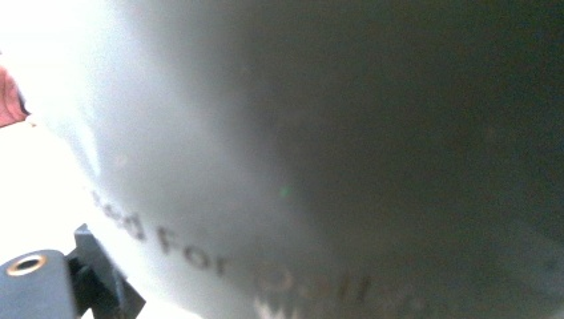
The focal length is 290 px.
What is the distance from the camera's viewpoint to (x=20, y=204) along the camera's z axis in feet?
0.801

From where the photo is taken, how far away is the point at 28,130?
0.340 m

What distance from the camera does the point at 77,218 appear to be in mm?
233

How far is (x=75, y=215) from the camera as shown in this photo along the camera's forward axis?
0.236 meters

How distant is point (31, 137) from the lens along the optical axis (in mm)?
328

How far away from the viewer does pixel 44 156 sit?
11.87 inches

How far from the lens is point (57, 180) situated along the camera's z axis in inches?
10.71

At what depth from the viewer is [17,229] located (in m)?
0.223
